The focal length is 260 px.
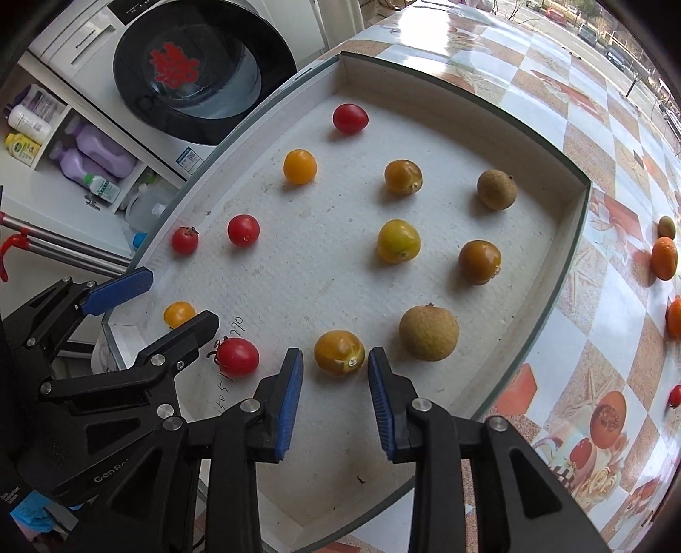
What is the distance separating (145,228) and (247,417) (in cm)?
90.7

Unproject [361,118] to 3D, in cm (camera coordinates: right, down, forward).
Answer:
(1.9, -11.6, 14.7)

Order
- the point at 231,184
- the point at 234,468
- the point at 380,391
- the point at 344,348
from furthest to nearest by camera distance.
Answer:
the point at 231,184 → the point at 344,348 → the point at 380,391 → the point at 234,468

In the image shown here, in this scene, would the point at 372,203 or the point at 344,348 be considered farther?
the point at 372,203

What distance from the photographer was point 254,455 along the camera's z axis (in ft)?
0.206

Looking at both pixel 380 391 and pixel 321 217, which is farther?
pixel 321 217

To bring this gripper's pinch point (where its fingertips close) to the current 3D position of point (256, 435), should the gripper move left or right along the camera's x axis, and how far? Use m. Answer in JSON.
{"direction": "left", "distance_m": 0.024}

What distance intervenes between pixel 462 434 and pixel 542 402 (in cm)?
9.3

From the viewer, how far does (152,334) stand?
0.166m

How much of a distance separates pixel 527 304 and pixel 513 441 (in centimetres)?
8.7

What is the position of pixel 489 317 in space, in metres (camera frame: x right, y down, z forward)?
(0.083, 0.015, 0.122)

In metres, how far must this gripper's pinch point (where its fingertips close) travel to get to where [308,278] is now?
0.048

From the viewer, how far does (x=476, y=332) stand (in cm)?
12.2

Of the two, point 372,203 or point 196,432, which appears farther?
point 372,203

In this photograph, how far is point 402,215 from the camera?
0.142m

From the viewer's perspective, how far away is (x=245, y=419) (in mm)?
70

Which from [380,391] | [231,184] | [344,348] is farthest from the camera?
[231,184]

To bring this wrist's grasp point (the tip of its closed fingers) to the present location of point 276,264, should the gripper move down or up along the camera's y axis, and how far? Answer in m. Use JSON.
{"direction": "up", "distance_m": 0.052}

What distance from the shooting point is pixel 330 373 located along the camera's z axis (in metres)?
0.121

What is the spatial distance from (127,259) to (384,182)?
521mm

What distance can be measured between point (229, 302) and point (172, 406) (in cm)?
8.1

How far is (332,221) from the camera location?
5.88 inches

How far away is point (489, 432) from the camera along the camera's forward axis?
6.1 centimetres

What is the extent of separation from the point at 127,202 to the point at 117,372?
90.1 cm

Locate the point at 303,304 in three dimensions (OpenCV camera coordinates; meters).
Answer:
(-0.017, 0.007, 0.143)

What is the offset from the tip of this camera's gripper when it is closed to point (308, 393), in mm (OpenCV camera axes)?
(-15, 19, 4)

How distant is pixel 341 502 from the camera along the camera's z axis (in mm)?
117
